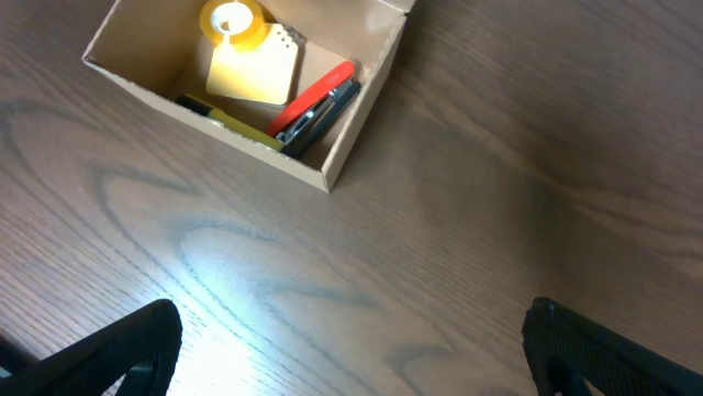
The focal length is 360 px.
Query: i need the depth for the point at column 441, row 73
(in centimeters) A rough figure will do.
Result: about 36 cm
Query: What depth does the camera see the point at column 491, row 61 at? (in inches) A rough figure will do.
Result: about 14 in
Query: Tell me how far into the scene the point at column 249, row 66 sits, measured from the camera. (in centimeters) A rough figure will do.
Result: about 34 cm
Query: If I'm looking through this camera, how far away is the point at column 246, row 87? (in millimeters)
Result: about 335 mm
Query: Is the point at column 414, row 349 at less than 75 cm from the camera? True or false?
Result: true
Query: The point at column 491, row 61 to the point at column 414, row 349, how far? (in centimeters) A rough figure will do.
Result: about 29 cm
